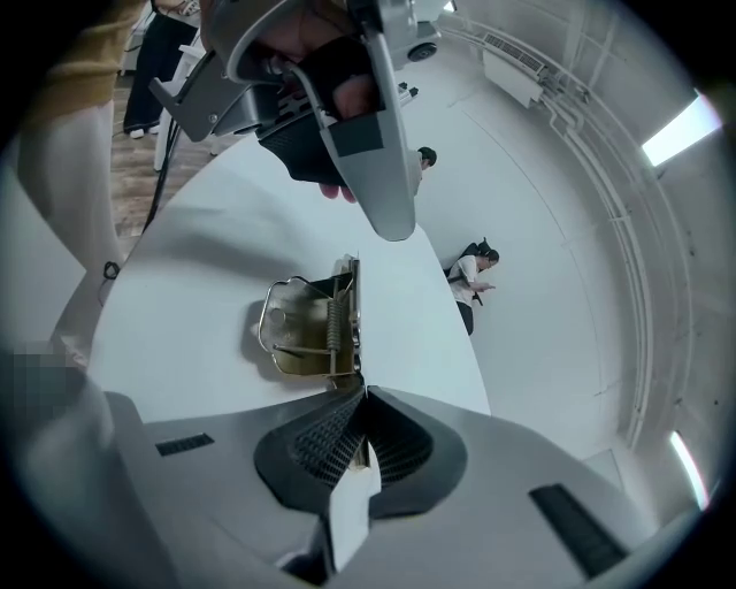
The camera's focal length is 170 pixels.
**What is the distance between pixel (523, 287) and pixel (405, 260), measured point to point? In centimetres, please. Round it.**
approx. 245 centimetres

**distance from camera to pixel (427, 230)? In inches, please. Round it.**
approx. 92 inches

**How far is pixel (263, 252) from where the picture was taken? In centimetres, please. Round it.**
approx. 16 centimetres

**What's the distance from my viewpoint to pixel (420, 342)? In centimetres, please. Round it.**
approx. 27 centimetres

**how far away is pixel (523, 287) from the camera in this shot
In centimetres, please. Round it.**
approx. 184 centimetres

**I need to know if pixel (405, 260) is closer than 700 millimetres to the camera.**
yes

